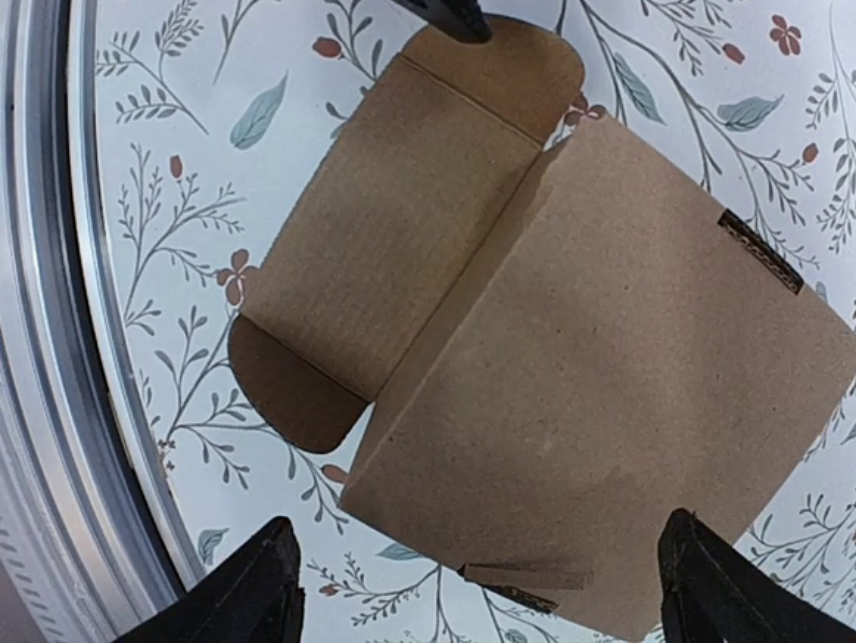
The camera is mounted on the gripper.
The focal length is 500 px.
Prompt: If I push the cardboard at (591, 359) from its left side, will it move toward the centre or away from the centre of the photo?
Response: Away from the centre.

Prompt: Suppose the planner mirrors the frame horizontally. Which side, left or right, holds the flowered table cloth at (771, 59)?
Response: Left.

